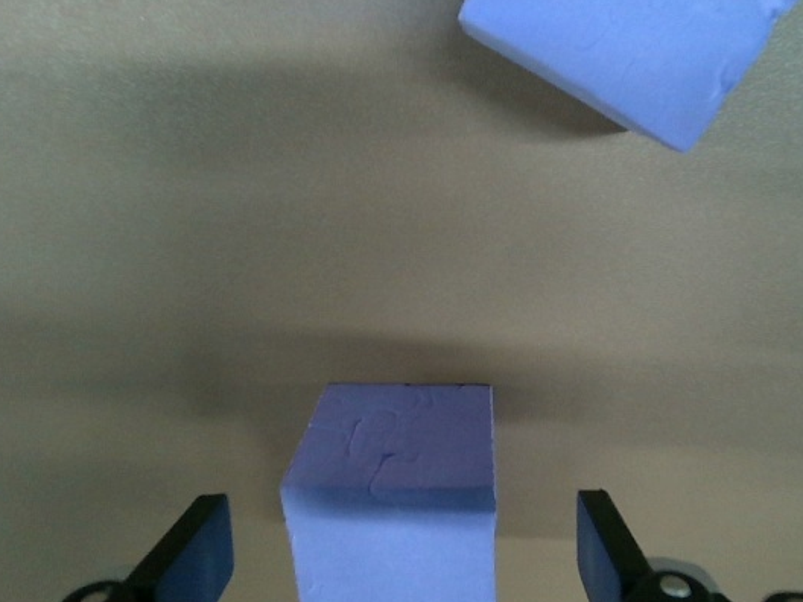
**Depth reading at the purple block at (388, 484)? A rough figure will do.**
164 mm

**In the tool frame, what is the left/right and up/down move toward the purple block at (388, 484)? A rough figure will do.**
left by 5 mm; up by 4 mm

